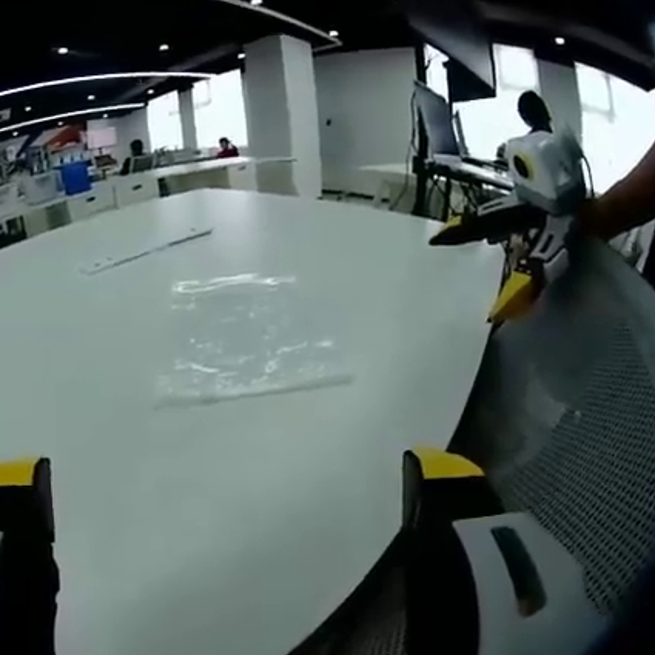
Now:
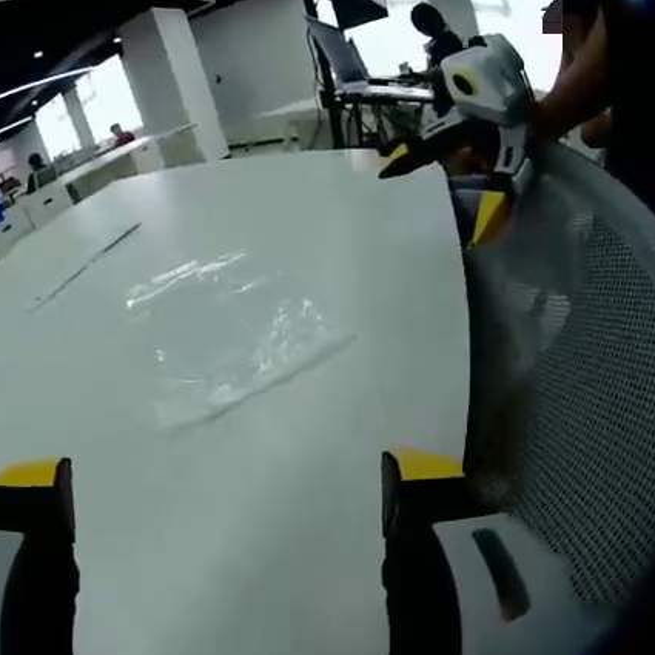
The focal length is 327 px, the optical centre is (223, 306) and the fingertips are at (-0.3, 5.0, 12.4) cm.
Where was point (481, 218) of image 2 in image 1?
[504, 294]
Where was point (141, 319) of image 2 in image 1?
[181, 309]
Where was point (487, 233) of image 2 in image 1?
[507, 310]
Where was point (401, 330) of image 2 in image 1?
[403, 383]
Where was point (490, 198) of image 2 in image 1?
[518, 278]
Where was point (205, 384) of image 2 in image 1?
[212, 375]
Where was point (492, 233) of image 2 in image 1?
[513, 311]
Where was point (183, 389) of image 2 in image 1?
[189, 372]
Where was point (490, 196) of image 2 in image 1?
[518, 277]
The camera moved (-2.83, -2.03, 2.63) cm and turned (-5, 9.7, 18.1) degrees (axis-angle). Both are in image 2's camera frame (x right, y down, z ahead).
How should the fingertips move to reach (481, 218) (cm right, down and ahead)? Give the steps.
In image 1: (504, 294)
Lens distortion: significant, but it mostly cancels in the depth
With the camera's turn undone = (504, 294) rotated by (5, -9.7, -18.1) degrees = (404, 198)
Disparity in x = 404 - 481 = -77 px
Pixels from centre = 404 - 223 = 181 px
Depth = (focal length * move right - pixels from centre * move ahead) / disparity = (327 * (-2.83) - 181 * 2.63) / (-77) = (-925.41 - 476.03) / (-77) = -1401.44 / (-77) = 18.2 cm
Right of the camera ≈ 19.4 cm
Down from the camera ≈ -6.7 cm
From the fingertips = (right, down, depth) - fingertips = (19.4, -6.7, 18.2) - (-0.3, 5.0, 12.4) = (19.7, -11.7, 5.8) cm
If I closed now, would that point be between the fingertips? no
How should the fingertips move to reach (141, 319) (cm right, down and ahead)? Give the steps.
In image 1: (181, 309)
Lens distortion: too large to triangulate
Depth ≈ 37.1 cm
Right of the camera ≈ -9.6 cm
Down from the camera ≈ 1.5 cm
From the fingertips = (right, down, depth) - fingertips = (-9.6, 1.5, 37.1) - (-0.3, 5.0, 12.4) = (-9.3, -3.5, 24.7) cm
If I closed now, would that point be between the fingertips? no
